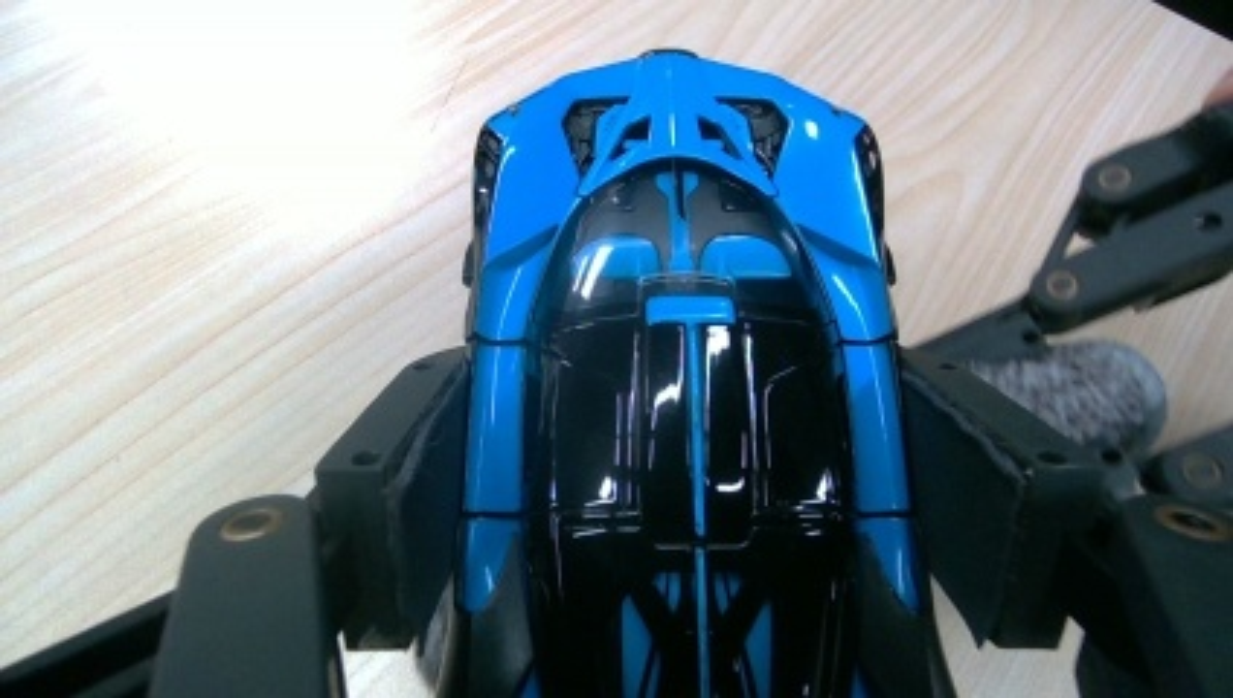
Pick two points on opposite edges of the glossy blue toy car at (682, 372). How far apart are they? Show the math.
Actual size ≈ 5.5 cm
Endpoints: (472, 372), (897, 372)
Apparent size = 897 − 472 = 425 px
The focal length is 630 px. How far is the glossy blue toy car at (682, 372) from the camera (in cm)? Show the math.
Distance = focal length × actual size ÷ apparent size = 630 × 5.5 ÷ 425 = 8.2 cm
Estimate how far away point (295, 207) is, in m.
0.21
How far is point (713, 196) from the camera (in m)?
0.09
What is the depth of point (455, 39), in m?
0.26
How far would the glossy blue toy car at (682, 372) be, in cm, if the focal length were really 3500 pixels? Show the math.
Distance = focal length × actual size ÷ apparent size = 3500 × 5.5 ÷ 425 = 45.3 cm
